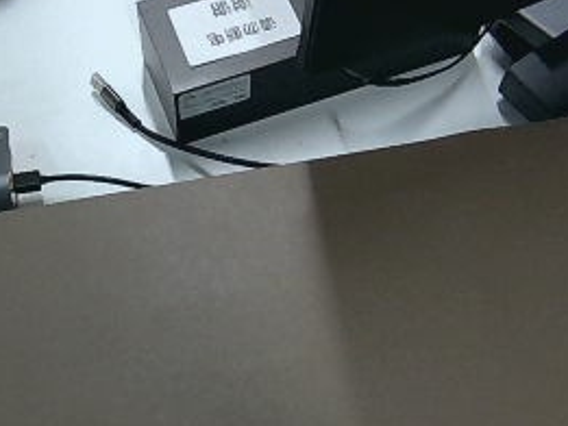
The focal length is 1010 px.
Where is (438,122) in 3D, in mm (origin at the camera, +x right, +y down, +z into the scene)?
(107, -64, 723)

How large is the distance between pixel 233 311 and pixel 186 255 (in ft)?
0.139

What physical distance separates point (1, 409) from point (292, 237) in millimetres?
183

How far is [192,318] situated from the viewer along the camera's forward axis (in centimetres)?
54.2

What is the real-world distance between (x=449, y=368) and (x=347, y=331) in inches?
2.17

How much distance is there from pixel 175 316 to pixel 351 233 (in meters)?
0.108

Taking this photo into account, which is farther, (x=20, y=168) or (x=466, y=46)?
(x=466, y=46)

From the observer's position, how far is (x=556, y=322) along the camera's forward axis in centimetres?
55.1

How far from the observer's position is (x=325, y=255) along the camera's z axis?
56.1 cm

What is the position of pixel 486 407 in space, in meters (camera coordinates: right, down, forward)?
(0.102, 0.099, 0.530)

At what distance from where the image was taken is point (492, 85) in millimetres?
738

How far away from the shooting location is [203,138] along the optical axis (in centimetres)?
70.6

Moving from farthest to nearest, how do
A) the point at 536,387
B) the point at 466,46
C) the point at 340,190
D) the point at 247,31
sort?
the point at 466,46 → the point at 247,31 → the point at 340,190 → the point at 536,387

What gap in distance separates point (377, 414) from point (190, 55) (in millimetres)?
268

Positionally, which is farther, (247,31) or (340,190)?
(247,31)

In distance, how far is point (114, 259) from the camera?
55.4 centimetres

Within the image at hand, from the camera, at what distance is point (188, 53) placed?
0.658 meters

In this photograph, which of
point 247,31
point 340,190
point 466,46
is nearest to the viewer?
point 340,190

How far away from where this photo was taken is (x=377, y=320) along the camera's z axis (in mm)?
547

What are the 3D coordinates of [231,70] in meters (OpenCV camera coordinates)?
(-0.034, -0.093, 0.654)

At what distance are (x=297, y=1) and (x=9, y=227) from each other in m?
0.254

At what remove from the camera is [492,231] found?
572 mm
